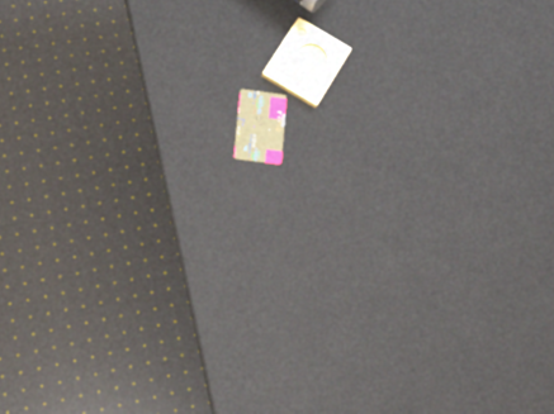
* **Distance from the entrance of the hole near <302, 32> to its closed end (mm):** 4
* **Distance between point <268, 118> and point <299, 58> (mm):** 87
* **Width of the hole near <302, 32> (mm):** 12
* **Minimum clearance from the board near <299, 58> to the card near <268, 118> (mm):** 6
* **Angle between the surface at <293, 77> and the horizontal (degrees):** 0
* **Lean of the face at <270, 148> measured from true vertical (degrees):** 90
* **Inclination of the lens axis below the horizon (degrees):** 71
